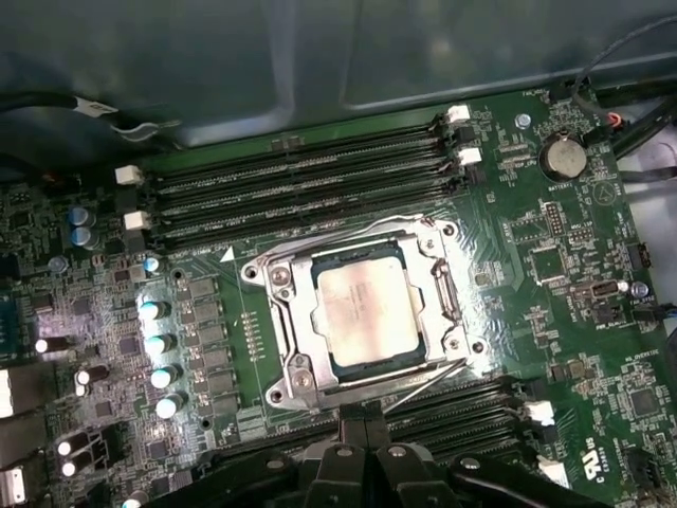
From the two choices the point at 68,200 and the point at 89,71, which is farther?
the point at 68,200

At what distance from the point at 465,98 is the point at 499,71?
0.070 feet

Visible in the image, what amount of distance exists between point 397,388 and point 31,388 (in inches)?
5.83

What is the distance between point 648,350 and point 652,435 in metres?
0.039

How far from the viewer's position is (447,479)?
10.5 centimetres

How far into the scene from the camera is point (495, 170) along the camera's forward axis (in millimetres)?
206

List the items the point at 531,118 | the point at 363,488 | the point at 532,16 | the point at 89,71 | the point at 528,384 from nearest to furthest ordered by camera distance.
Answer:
the point at 363,488 < the point at 89,71 < the point at 532,16 < the point at 528,384 < the point at 531,118

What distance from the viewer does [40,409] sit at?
172mm

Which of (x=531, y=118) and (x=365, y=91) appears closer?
(x=365, y=91)

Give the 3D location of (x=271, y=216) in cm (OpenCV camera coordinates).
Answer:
(-3.0, -1.9, 19.3)

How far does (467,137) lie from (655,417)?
0.161 meters

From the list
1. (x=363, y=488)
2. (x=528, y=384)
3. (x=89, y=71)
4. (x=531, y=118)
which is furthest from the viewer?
(x=531, y=118)

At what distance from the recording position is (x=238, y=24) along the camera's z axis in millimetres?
128

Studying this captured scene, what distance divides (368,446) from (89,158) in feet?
0.545

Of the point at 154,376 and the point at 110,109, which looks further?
the point at 154,376

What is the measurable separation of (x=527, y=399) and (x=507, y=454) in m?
0.026

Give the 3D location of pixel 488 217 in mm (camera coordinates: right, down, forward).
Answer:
(73, -20, 203)

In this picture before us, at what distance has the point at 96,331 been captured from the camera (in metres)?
0.181

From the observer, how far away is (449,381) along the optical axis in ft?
0.622

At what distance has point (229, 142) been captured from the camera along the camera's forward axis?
0.645 ft

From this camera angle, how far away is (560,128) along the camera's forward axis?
212 millimetres

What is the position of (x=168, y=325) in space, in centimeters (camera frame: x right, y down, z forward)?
(-7.4, 3.0, 18.4)

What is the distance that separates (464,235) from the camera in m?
0.200
